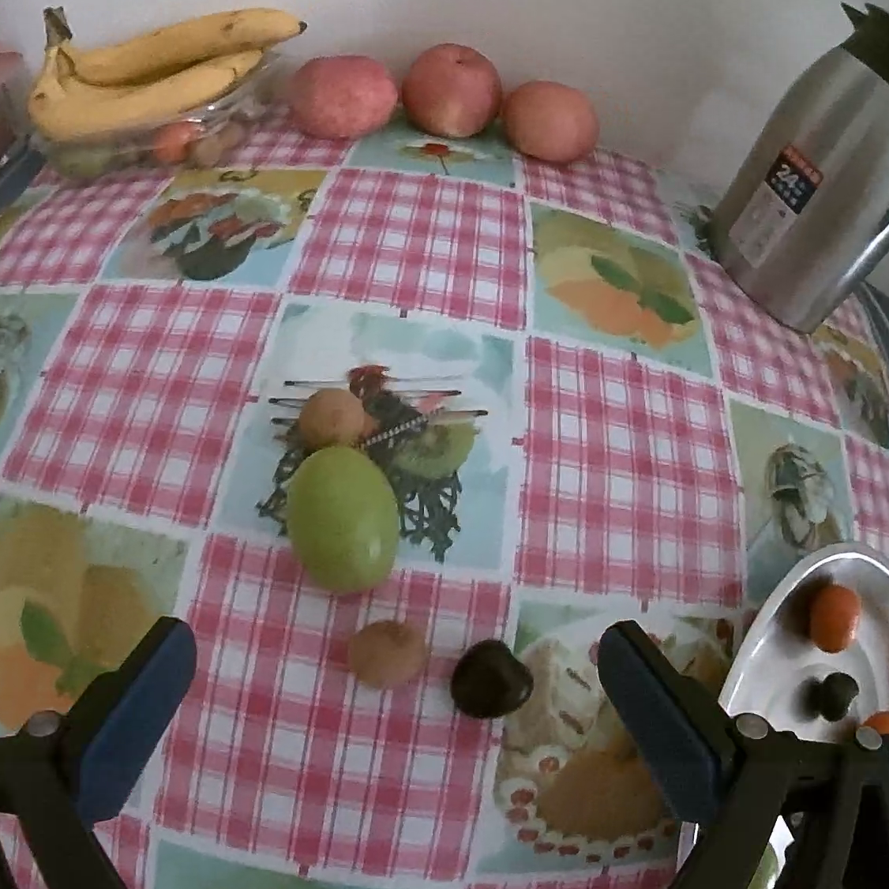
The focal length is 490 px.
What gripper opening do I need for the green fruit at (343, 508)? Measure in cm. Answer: 3.7 cm.
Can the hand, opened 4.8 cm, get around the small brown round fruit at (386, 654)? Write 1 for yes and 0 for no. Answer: 1
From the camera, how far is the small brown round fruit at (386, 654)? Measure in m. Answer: 0.153 m.
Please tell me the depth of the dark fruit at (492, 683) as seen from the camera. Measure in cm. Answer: 15.1 cm.
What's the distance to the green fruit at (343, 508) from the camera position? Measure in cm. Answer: 15.5 cm.
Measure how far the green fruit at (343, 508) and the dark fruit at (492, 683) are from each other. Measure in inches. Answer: 3.0 in.
